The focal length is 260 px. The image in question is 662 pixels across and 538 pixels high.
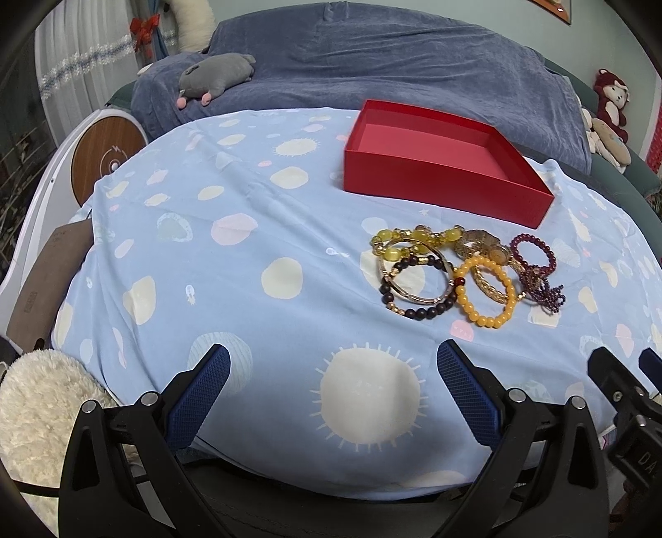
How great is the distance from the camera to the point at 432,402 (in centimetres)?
12.8

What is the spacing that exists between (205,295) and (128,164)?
441 mm

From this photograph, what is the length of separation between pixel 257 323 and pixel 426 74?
131.2 centimetres

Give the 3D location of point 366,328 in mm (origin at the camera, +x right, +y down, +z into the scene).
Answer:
(23, 38, 162)

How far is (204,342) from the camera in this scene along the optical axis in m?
0.153

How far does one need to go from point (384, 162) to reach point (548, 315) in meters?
0.207

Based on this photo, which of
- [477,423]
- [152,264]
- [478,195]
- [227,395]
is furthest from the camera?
[478,195]

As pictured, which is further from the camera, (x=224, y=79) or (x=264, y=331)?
(x=224, y=79)

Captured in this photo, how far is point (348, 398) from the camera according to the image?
0.132 m

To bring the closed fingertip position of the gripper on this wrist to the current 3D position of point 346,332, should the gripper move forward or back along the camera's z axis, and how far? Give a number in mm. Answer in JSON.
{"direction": "forward", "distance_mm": 30}

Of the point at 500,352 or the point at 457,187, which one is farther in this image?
the point at 457,187

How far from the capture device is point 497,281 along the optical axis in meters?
0.185

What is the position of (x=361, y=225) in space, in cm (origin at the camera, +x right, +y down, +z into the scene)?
(2.7, -3.9, 22.5)

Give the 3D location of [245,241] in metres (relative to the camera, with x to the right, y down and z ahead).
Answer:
(-0.075, -0.024, 0.213)

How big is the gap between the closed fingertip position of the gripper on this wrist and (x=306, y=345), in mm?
31

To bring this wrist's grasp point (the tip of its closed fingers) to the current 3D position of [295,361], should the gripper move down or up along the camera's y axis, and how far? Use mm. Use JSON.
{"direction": "down", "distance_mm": 22}

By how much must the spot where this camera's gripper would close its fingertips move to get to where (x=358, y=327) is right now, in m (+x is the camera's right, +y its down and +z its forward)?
(0.018, 0.003, 0.031)

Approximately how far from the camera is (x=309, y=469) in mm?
106

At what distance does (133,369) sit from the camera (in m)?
0.124

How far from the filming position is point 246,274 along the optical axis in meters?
0.190

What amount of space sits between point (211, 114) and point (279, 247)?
3.211ft

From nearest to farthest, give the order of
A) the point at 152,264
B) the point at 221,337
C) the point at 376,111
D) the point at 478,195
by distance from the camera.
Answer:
the point at 221,337
the point at 152,264
the point at 478,195
the point at 376,111

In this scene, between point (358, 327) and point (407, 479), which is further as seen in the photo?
point (358, 327)

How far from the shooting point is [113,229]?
23.4 centimetres

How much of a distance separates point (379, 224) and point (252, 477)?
223mm

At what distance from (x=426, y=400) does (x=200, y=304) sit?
0.552ft

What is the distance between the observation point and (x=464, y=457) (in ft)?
0.337
